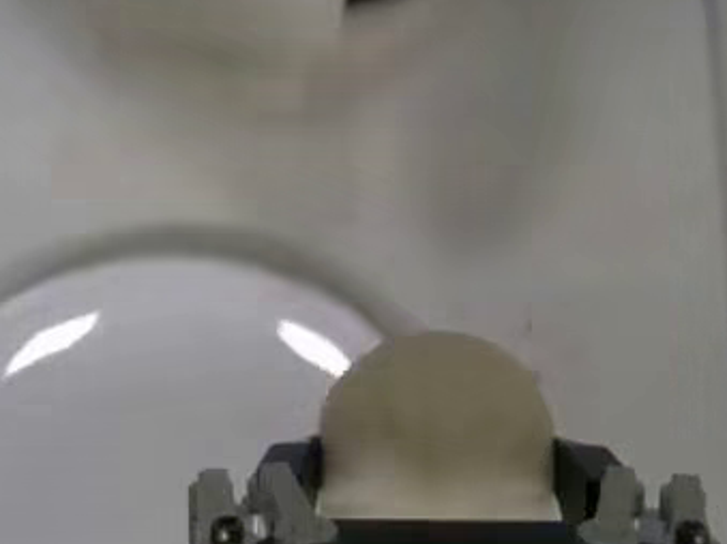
Roughly how much farther back than the plate at (97, 472) is pixel (683, 412)? Report lengths in mm.
65 mm
Need depth of pixel (174, 204) from the camera. Report lengths in mm.
410 mm
Depth-wise, which is further back, pixel (86, 390) or pixel (541, 48)?
pixel (541, 48)
Who's farther from the camera here, pixel (67, 279) or pixel (275, 93)?
pixel (275, 93)
